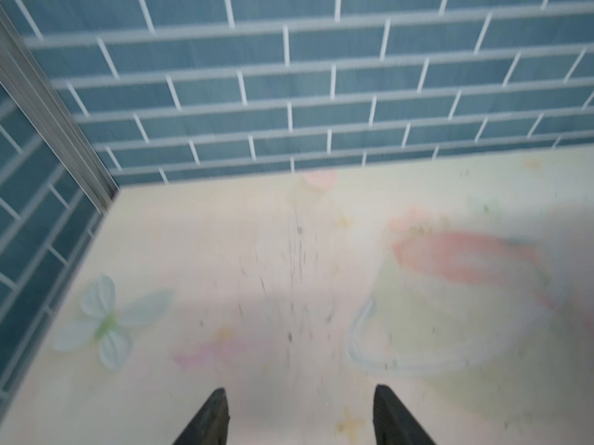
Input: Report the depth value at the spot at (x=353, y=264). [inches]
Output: 12.1 in
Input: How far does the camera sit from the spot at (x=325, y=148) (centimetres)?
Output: 44.9 cm
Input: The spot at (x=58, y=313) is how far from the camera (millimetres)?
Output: 280 mm
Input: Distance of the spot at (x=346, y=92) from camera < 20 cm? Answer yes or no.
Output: No
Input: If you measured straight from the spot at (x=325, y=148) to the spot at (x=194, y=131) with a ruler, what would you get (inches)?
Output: 8.2 in
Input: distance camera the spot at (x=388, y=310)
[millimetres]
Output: 264 mm
